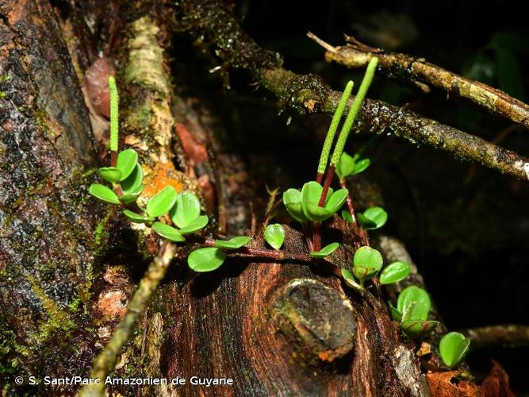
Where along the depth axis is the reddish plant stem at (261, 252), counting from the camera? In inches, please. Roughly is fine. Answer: That's 9 inches.
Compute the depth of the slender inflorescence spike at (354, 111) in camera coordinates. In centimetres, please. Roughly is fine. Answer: Its depth is about 20 centimetres.
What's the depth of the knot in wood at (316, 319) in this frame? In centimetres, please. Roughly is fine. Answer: I'd estimate 20 centimetres.
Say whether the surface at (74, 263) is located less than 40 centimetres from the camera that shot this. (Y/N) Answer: Y
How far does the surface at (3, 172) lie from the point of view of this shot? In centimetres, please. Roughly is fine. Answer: It's about 23 centimetres away.
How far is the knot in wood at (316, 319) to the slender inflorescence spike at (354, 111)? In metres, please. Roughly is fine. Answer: Best guess: 0.06 metres.
